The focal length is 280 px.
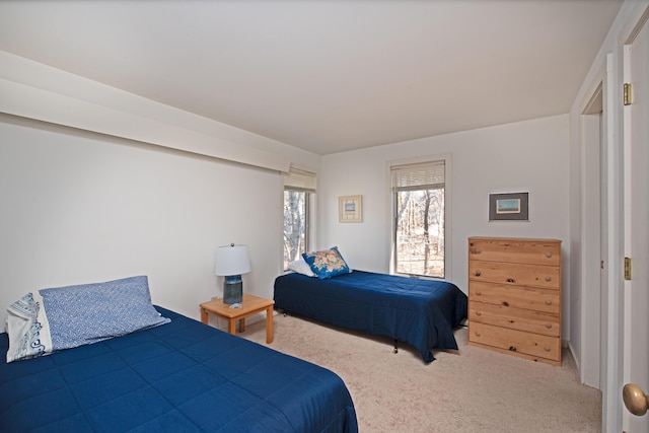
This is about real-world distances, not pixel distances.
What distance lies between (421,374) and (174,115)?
3341 mm

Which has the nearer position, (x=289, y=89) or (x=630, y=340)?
(x=630, y=340)

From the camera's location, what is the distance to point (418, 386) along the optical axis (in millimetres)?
2246

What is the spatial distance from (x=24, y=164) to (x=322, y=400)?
8.22ft

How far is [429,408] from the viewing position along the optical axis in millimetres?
1986

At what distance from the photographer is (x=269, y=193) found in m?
3.88

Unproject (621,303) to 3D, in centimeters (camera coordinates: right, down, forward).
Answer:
(134, 39, 127)

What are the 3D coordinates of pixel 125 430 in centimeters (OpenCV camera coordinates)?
(-75, 80, 105)

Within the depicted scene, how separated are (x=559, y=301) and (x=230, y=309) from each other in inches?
121

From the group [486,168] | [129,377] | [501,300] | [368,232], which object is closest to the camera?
[129,377]

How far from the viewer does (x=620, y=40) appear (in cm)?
135

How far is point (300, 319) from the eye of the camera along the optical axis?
3721 mm

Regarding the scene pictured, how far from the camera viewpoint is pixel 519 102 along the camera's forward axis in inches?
106

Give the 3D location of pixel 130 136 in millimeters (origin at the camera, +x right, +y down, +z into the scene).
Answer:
(-1661, -685, 2412)

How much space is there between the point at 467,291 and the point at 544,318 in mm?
736

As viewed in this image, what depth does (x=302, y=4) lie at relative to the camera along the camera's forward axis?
1430 mm

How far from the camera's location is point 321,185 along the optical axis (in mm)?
4852

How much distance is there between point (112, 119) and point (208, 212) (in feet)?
3.97

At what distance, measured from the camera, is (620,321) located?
4.18 feet

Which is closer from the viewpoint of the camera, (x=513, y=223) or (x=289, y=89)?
(x=289, y=89)

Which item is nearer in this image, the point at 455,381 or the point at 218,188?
the point at 455,381

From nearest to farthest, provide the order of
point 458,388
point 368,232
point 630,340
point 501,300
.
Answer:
1. point 630,340
2. point 458,388
3. point 501,300
4. point 368,232

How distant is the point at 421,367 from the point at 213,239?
2486mm
